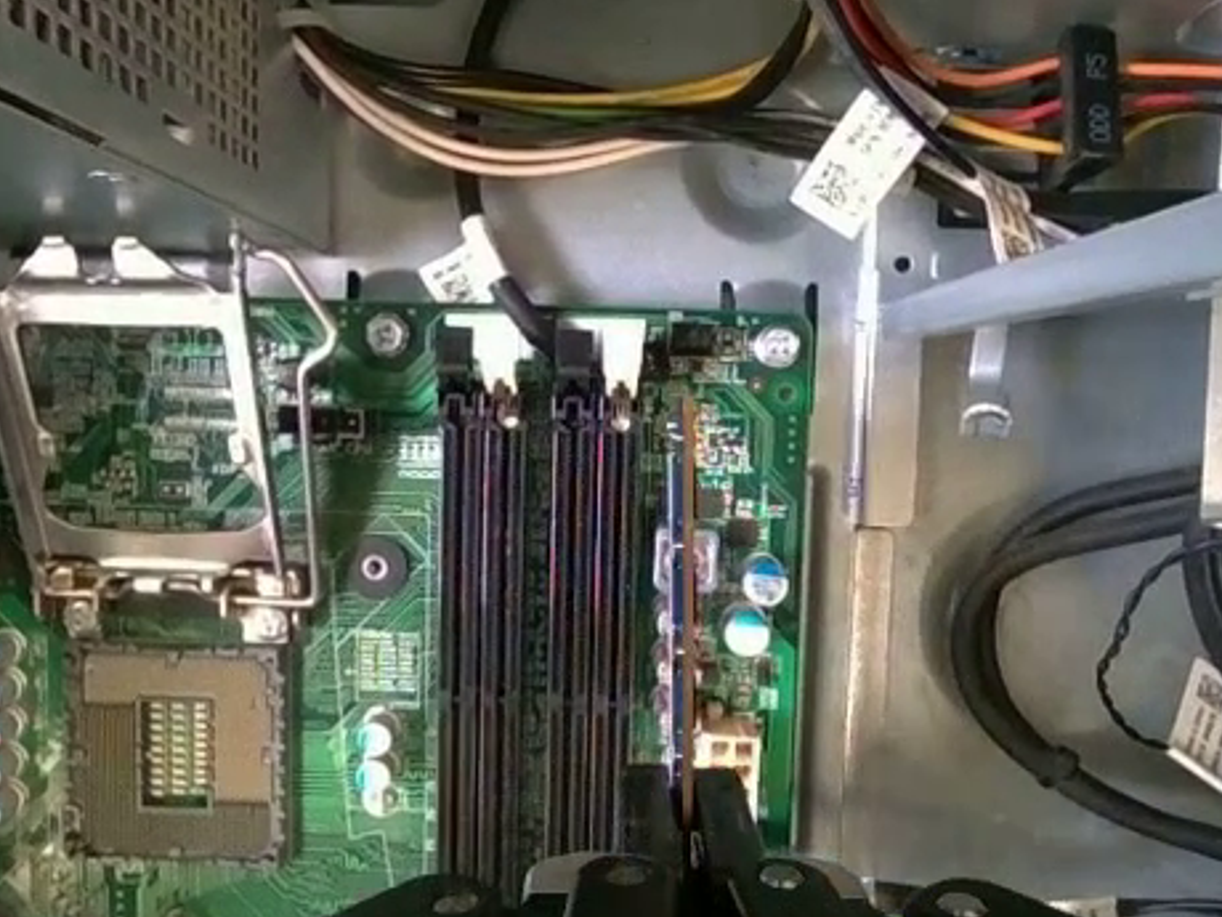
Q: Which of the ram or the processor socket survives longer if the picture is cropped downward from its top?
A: the processor socket
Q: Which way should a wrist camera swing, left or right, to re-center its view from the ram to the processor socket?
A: left
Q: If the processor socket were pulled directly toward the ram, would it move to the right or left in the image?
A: right
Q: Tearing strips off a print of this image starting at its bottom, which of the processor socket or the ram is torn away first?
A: the processor socket
